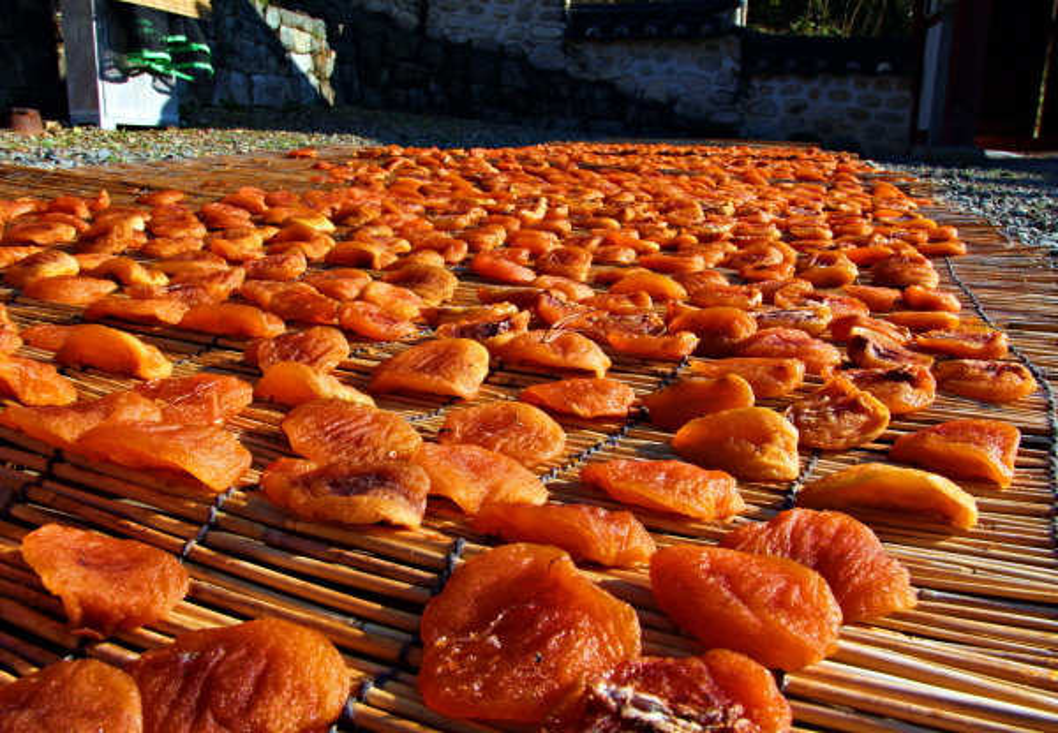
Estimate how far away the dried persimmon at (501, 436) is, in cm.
39.3
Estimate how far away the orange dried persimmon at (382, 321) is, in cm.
55.1
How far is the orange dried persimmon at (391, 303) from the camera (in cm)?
59.8
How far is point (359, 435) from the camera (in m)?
0.368
